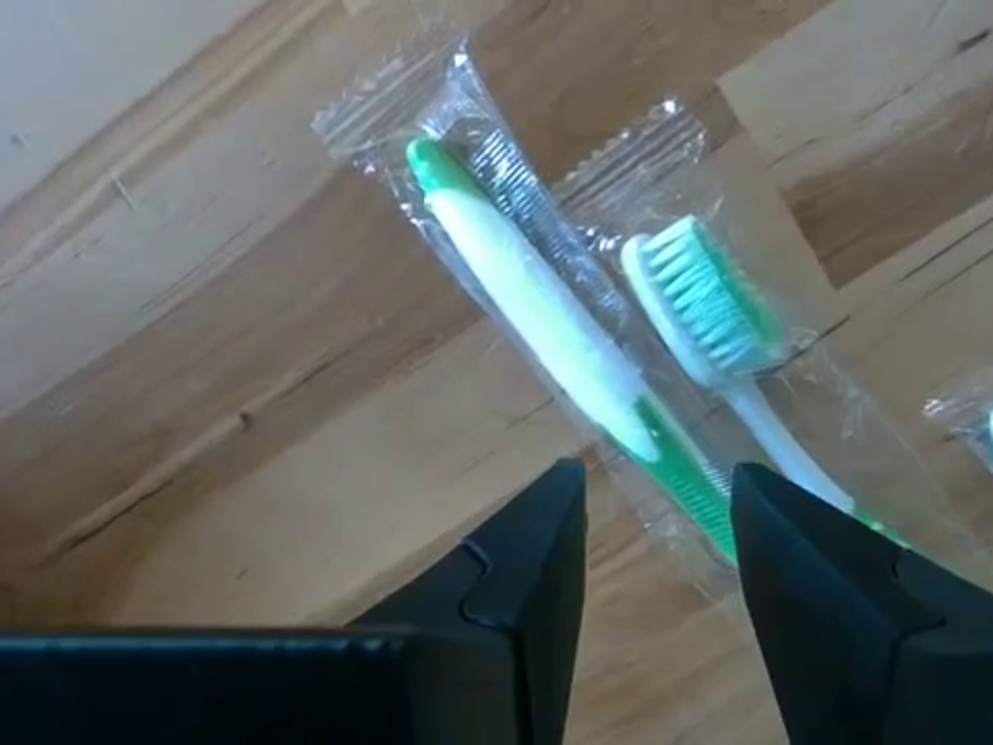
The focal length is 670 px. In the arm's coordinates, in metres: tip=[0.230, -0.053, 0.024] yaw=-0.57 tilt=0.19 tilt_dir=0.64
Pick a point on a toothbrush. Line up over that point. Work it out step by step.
Toothbrush: at (592, 371)
Where the gripper would land: (643, 466)
Offset right in the image ≈ -0.010 m
Offset up in the image ≈ 0.019 m
Image right, in the arm's axes = (cos(yaw), sin(yaw)) = (cos(-0.57), sin(-0.57)) = (0.842, -0.540)
Image up, in the arm's axes = (-sin(yaw), cos(yaw)) = (0.540, 0.842)
Move = offset right · image right + offset up · image up = -0.010 · (0.842, -0.540) + 0.019 · (0.540, 0.842) = (0.002, 0.021) m
New position = tip + move = (0.230, -0.053) + (0.002, 0.021) = (0.232, -0.032) m
Length of the move = √(0.002² + 0.021²) = 0.021 m
Lined up before the move (within 0.02 m)? 0.021 ≥ 0.02, so no
